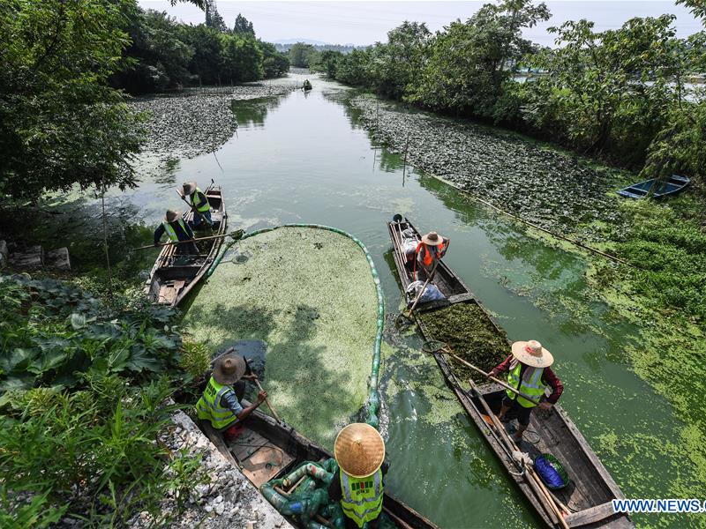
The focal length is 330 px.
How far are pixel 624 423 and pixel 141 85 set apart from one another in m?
45.3

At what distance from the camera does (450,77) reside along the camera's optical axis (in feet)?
81.4

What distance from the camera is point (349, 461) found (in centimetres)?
298

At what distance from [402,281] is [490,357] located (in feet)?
8.74

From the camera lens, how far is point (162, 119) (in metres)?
23.2

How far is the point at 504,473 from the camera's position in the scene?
14.6 feet

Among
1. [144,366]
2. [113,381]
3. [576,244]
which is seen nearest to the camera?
[113,381]

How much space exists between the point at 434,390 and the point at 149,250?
8359mm

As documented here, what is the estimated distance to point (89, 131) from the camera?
8.09m

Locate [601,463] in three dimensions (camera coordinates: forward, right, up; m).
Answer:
(4.18, 3.19, -2.55)

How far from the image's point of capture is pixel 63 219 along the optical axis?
10.4 m

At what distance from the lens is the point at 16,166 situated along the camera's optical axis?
731 centimetres

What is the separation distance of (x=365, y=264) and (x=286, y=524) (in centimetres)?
669

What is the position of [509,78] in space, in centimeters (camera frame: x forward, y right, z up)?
(2285, 1101, 1310)

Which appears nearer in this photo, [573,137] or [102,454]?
[102,454]

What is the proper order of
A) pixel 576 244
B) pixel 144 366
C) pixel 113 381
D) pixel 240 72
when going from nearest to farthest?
pixel 113 381, pixel 144 366, pixel 576 244, pixel 240 72

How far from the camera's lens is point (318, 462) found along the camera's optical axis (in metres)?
3.88

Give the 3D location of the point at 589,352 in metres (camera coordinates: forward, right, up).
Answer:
(6.36, 4.64, -1.71)

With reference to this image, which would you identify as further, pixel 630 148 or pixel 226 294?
pixel 630 148

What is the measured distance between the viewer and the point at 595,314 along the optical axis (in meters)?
7.23

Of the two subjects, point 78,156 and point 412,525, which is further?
point 78,156

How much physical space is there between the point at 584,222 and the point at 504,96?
14.6 meters

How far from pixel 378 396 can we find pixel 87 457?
390 cm
